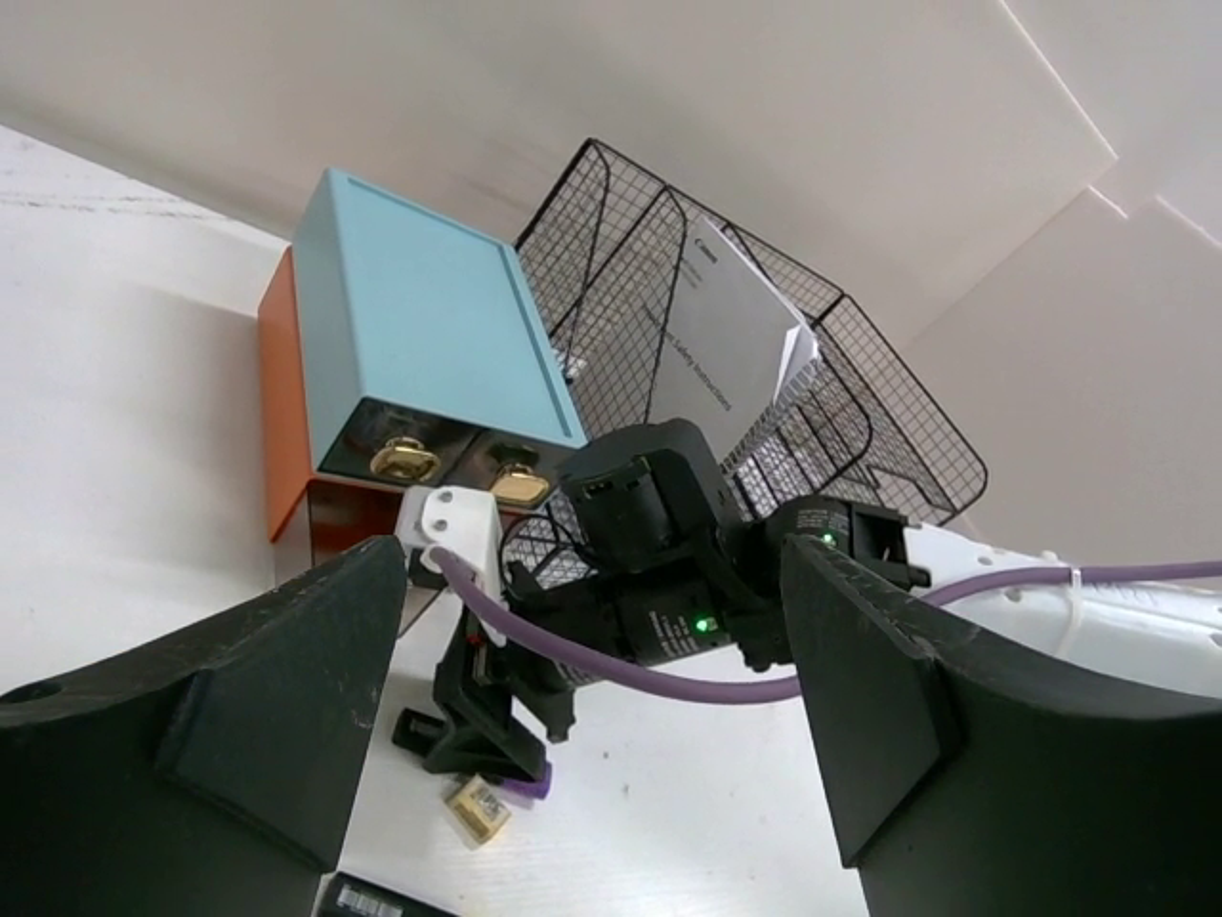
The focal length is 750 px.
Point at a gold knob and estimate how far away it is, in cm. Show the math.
Pixel: (401, 459)
Edges: (379, 452), (438, 468)
Size in pixels = √((438 - 379)² + (468 - 452)²) = 61 px
Real size ≈ 3.6 cm
Depth = focal length · real size / size in pixels = 750 · 3.6 / 61 = 44.3 cm
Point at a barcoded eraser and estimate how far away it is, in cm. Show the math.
Pixel: (478, 807)
Edges: (461, 789), (497, 831)
Size in pixels = √((497 - 461)² + (831 - 789)²) = 55 px
Real size ≈ 3.2 cm
Depth = focal length · real size / size in pixels = 750 · 3.2 / 55 = 43.6 cm
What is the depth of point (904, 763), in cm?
8.6
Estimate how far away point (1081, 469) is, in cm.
86.1
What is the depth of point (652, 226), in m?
0.73
